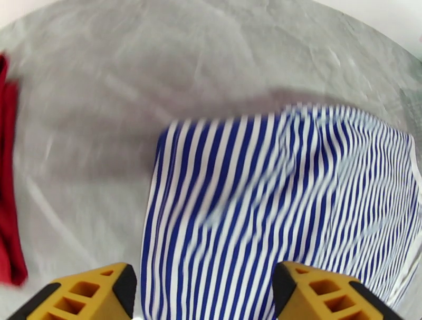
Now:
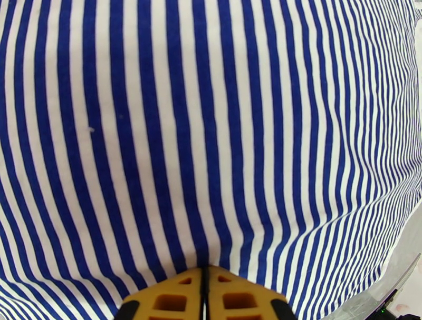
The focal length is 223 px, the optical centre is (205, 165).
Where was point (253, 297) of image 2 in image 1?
on the gripper
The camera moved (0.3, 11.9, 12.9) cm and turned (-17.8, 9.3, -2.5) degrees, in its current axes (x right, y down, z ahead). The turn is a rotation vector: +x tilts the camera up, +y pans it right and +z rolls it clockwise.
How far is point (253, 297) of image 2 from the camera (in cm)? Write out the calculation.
In image 1: it moves with the camera, so can't triangulate
Depth ≈ 6.2 cm
